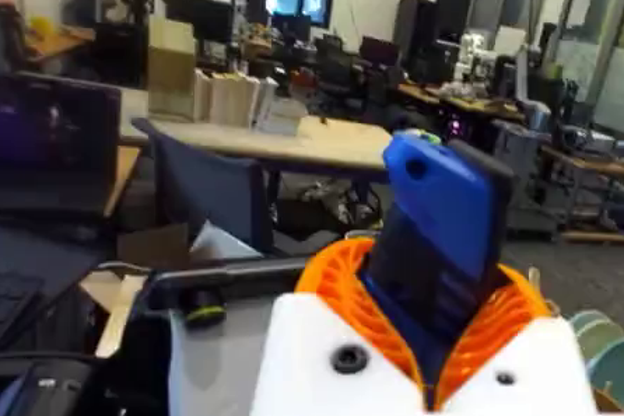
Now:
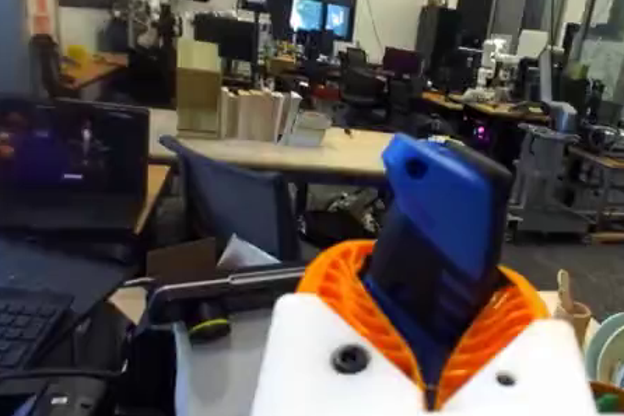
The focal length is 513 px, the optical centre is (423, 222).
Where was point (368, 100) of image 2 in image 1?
[344, 89]
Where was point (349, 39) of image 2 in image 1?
[325, 26]
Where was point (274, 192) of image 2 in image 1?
[250, 180]
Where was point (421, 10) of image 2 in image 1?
[400, 1]
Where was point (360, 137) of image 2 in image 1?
[335, 127]
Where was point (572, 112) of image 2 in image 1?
[547, 112]
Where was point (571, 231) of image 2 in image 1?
[541, 229]
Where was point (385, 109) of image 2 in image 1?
[361, 100]
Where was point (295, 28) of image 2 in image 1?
[271, 12]
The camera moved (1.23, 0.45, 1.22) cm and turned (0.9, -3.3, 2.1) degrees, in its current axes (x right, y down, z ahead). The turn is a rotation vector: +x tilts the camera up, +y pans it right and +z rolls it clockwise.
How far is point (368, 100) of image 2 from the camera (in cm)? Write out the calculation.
In image 1: (344, 89)
Lens distortion: small
Without the rotation = (344, 89) rotated by (-0.9, 3.3, -2.1) degrees = (370, 101)
Parallax in x = 370 - 368 = 2 px, too small to triangulate
Estimated depth ≈ 416.6 cm
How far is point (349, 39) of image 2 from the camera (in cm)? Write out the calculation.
In image 1: (325, 26)
Lens distortion: small
Without the rotation = (325, 26) rotated by (-0.9, 3.3, -2.1) degrees = (349, 40)
Parallax in y = 40 - 39 = 1 px, too small to triangulate
Estimated depth ≈ 535.7 cm
